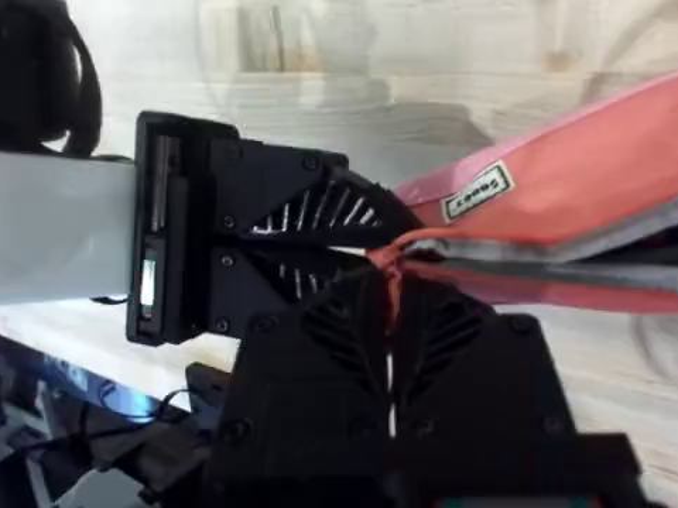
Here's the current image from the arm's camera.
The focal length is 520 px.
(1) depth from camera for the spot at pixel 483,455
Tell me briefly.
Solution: Approximately 9.5 cm.
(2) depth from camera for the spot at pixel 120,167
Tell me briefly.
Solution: Approximately 22.2 cm.
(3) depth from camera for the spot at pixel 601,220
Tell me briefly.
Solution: Approximately 20.6 cm.
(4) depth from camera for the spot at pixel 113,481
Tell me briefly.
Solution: Approximately 39.2 cm.
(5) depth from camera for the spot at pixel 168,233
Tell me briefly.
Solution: Approximately 22.3 cm.
